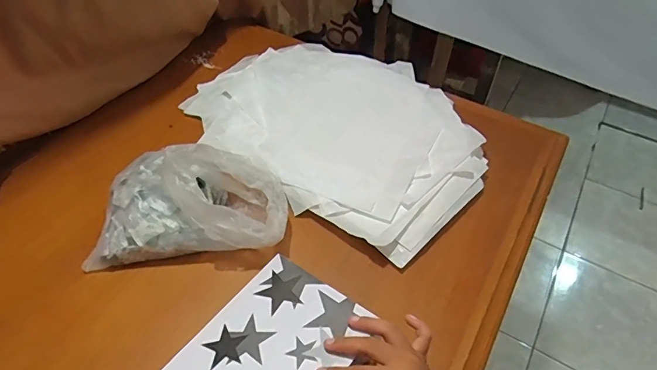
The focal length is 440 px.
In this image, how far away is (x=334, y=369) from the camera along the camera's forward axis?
0.407 metres

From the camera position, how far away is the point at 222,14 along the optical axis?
0.983m

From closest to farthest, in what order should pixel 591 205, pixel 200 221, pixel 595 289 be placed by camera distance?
pixel 200 221
pixel 595 289
pixel 591 205

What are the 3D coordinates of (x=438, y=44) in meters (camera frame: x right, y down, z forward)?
(0.411, -0.524, 1.651)

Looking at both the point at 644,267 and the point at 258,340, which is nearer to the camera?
the point at 258,340

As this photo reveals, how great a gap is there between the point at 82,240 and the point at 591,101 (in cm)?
206.4

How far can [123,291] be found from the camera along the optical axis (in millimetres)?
593

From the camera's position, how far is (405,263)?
24.10 inches

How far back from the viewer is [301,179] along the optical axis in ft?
2.255

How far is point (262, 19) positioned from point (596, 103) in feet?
5.364

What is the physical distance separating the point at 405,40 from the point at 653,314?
4.133ft

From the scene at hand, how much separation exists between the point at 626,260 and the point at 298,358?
153.4 cm

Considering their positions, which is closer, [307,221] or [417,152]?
[307,221]

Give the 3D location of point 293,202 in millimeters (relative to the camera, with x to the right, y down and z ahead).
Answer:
(-54, 27, 676)

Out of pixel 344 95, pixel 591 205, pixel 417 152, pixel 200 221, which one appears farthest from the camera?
pixel 591 205

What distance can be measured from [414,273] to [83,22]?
65.5 centimetres

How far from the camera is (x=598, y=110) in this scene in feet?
6.559

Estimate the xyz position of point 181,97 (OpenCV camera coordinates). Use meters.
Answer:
(-0.287, -0.171, 0.864)

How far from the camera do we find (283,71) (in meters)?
0.856

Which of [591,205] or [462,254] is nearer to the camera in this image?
[462,254]

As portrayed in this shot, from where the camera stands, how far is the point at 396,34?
174.1 centimetres

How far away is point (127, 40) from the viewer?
80.3 cm

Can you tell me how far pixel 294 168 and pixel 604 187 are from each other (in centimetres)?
155.6
